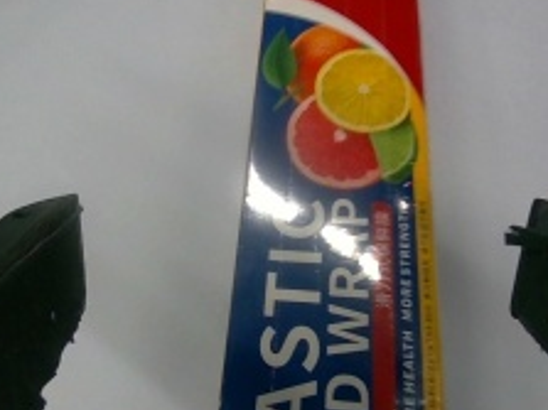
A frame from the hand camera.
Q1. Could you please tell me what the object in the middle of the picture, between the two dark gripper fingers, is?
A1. It is a box of plastic food wrap.

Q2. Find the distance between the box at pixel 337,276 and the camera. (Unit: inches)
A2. 5.4 in

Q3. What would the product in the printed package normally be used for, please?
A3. Covering food to keep it fresh.

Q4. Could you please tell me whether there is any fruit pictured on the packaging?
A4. Yes, citrus fruit is pictured on it.

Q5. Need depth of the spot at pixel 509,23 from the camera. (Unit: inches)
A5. 9.8 in

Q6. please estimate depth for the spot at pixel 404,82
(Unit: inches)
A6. 6.6 in

